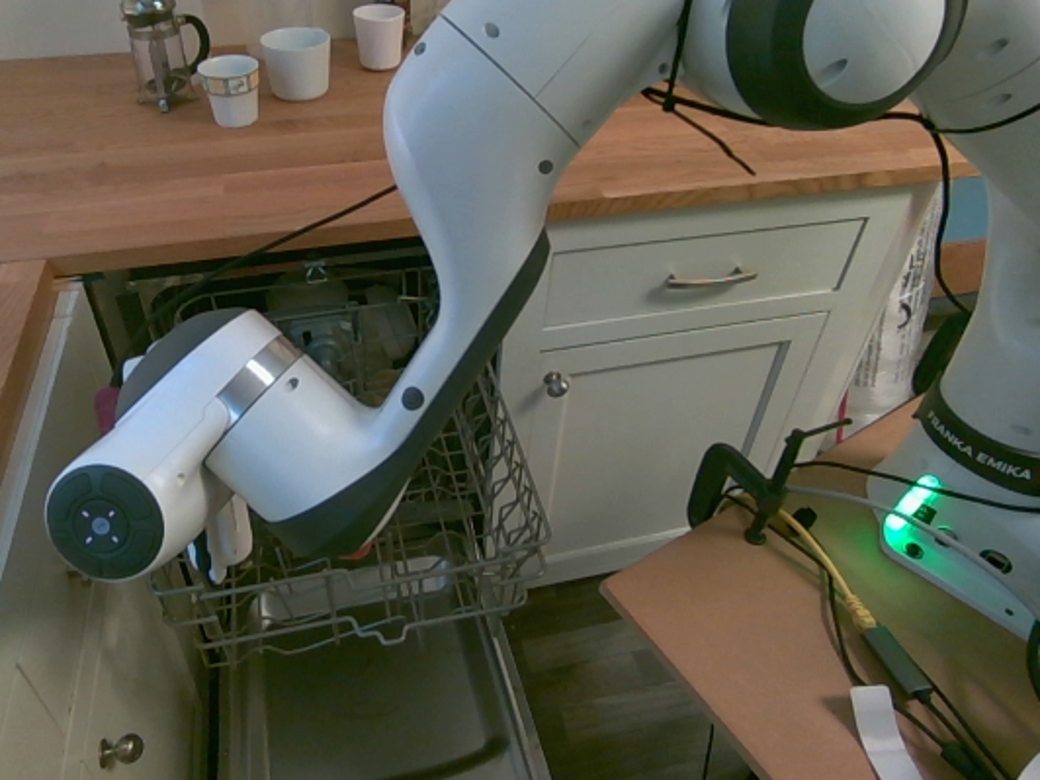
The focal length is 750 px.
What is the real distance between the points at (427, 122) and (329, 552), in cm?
26.6
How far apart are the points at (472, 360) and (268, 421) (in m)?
0.129
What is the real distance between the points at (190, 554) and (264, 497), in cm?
18.0
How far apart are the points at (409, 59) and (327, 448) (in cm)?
23.0
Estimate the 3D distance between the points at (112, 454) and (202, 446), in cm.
4.9
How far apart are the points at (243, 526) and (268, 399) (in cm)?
24.7
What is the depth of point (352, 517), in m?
0.452
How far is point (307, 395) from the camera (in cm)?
46.7
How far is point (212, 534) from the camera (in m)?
0.597
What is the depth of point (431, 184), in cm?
38.3
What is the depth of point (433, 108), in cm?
37.0
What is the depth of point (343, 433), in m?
0.466
